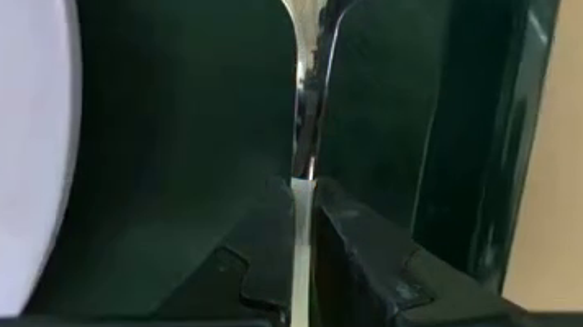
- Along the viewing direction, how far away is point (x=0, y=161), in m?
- ~0.165 m
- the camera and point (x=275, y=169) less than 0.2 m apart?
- yes
